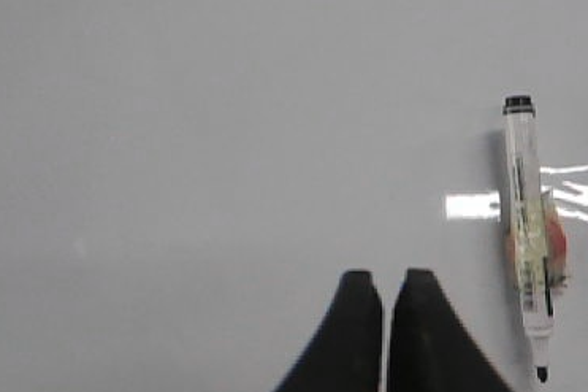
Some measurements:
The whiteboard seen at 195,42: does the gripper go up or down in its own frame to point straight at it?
down

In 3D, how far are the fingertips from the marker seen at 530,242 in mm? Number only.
268

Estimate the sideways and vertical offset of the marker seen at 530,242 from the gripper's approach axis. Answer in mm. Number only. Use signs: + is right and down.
(72, 121)

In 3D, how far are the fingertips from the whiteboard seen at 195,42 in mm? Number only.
325

